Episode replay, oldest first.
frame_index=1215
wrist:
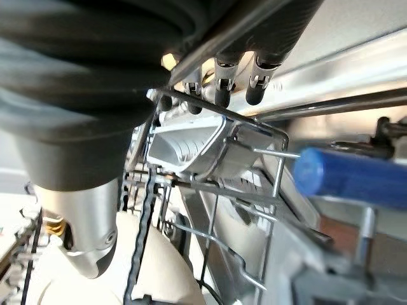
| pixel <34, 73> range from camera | 50 millimetres |
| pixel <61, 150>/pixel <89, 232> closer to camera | pixel <61, 150> |
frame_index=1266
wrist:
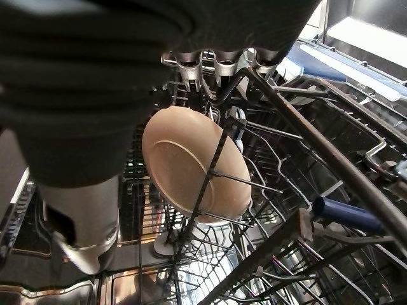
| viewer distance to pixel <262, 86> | 137 millimetres |
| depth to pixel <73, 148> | 64 millimetres |
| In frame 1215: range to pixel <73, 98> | 57 millimetres |
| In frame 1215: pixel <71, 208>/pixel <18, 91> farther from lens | pixel <71, 208> |
